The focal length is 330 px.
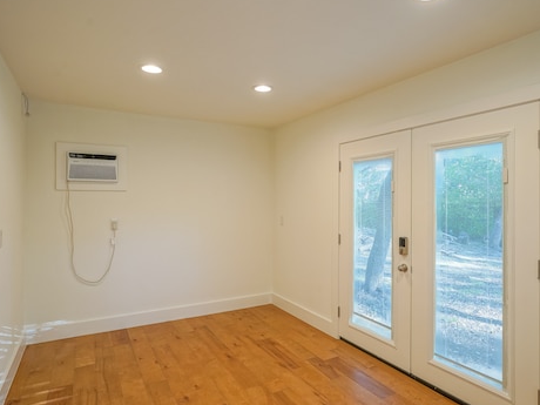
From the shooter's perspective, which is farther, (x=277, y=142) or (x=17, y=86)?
(x=277, y=142)

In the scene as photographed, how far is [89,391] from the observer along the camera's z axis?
258 cm

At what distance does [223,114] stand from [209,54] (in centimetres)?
162

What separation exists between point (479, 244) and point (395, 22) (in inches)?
60.4

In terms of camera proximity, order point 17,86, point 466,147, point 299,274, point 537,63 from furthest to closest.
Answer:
point 299,274 → point 17,86 → point 466,147 → point 537,63

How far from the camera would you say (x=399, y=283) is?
9.08ft

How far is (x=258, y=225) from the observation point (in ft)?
15.3

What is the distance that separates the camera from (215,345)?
11.0 ft

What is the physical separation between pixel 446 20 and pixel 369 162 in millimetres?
1429

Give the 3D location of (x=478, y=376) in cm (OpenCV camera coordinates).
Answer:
(142, 118, 220)

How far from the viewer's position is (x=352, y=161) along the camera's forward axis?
10.8 ft

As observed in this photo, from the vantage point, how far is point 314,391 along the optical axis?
250 cm

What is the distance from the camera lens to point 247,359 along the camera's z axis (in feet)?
9.96

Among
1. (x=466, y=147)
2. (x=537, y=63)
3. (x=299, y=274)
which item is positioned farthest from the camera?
(x=299, y=274)

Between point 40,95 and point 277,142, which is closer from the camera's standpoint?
point 40,95

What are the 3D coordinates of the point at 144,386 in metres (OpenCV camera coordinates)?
(-0.97, 1.44, 2.63)

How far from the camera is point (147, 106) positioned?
3633 millimetres

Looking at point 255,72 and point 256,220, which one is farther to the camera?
point 256,220

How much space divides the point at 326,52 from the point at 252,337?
9.25ft

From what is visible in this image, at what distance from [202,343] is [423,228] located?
2.40 metres

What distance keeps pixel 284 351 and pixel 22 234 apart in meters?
2.81

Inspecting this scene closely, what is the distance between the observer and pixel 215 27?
198 centimetres

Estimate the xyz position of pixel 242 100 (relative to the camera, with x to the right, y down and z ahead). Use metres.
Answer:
(-0.27, -1.03, 3.38)
